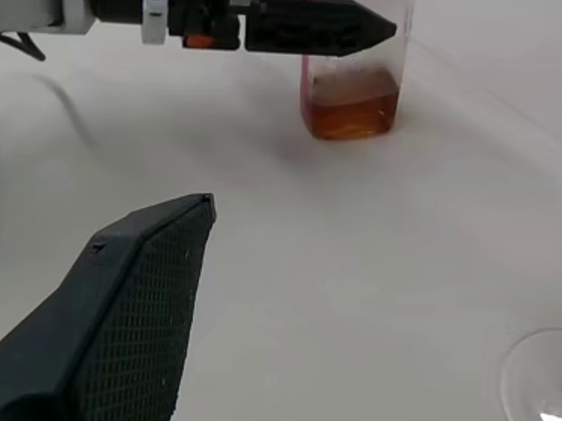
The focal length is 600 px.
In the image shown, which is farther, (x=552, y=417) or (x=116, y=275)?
(x=552, y=417)

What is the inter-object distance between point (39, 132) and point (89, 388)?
30.2cm

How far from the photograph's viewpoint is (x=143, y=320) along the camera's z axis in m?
0.08

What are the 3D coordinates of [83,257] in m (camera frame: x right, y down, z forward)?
(-0.025, 0.006, 0.079)

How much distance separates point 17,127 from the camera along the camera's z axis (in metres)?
0.34

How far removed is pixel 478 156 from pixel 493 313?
110 millimetres

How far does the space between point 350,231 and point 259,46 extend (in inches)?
3.82

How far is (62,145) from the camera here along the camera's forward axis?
33.0 cm

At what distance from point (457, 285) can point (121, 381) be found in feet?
0.69

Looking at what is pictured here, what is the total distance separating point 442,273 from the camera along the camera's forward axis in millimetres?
263

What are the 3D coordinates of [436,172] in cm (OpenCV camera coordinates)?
(8.4, -2.0, 31.5)

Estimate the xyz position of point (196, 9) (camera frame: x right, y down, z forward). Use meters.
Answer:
(-0.038, -0.092, 0.273)

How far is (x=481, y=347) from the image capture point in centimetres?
23.6

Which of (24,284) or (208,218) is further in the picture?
(24,284)

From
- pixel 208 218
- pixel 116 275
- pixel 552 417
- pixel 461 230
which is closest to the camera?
pixel 116 275

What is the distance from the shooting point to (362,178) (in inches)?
12.24

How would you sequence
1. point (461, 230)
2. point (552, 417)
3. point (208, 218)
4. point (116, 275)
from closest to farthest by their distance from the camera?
point (116, 275)
point (208, 218)
point (552, 417)
point (461, 230)

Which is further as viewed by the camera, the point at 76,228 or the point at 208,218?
the point at 76,228

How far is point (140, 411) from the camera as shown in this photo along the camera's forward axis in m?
0.08

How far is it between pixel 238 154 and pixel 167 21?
8.2 centimetres

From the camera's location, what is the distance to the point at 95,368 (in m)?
0.07

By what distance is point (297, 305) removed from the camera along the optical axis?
0.827ft

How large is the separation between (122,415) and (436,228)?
23.1 cm
